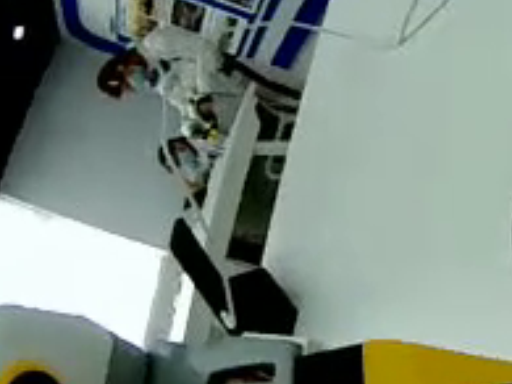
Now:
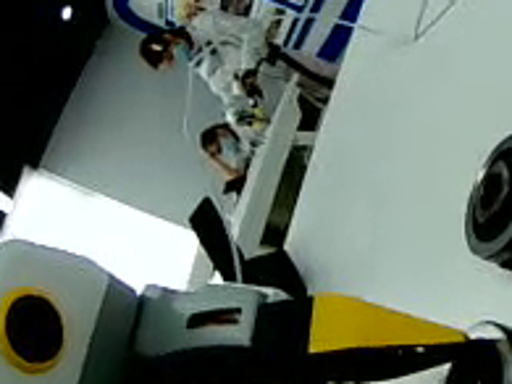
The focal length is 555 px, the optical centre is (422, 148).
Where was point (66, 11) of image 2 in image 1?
[19, 31]
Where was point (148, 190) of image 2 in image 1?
[109, 209]
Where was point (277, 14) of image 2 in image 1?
[229, 24]
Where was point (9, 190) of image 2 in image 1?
out of view
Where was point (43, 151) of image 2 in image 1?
[1, 174]
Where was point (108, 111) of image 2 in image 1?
[65, 130]
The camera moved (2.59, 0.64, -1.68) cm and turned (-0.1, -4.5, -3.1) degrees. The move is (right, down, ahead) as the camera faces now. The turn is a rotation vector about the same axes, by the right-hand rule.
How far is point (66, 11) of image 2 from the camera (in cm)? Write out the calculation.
Match in image 1: (19, 31)
Lens distortion: too large to triangulate
Estimated depth: about 337.5 cm
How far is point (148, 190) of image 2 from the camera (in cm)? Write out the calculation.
Match in image 1: (109, 209)
Lens distortion: too large to triangulate
Estimated depth: about 390.5 cm
